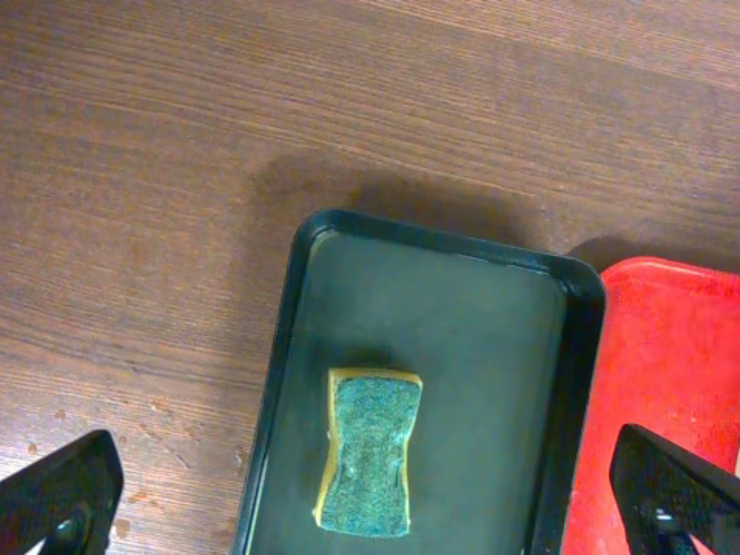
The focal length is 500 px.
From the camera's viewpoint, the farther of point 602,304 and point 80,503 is point 602,304.
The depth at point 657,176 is 34.9 cm.
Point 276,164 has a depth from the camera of 33.0 cm.
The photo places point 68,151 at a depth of 32.1 cm.
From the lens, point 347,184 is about 33.3 cm away.
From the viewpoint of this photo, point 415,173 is 33.7 cm away.
